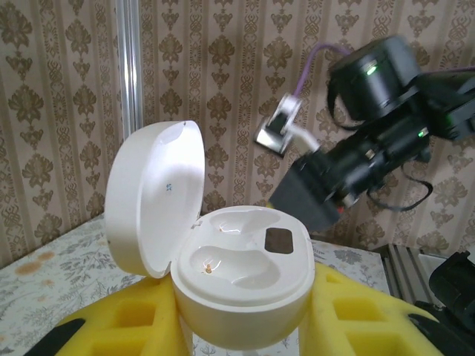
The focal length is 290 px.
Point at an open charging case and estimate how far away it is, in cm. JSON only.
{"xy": [237, 259], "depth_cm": 8.1}
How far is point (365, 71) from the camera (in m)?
0.260
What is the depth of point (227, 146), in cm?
77.8
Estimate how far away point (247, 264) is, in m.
0.079
